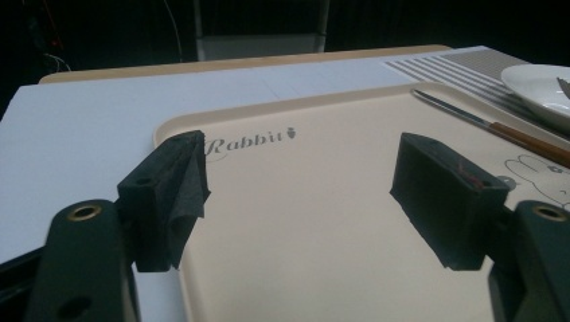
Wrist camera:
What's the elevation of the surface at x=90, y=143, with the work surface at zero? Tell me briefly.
Relative to the work surface, the height of the surface at x=90, y=143 is 0.0 cm.
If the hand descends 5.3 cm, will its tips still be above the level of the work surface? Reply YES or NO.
YES
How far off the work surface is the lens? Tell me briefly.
The lens's height over the work surface is 16.1 cm.
